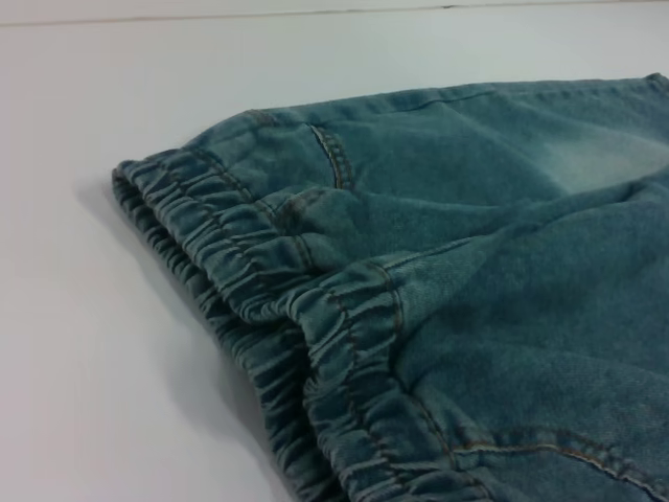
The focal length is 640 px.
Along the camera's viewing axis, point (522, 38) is 0.556 metres out.
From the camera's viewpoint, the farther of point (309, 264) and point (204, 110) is point (204, 110).
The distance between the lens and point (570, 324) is 0.293 metres.
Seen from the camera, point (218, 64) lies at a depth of 0.387 metres.
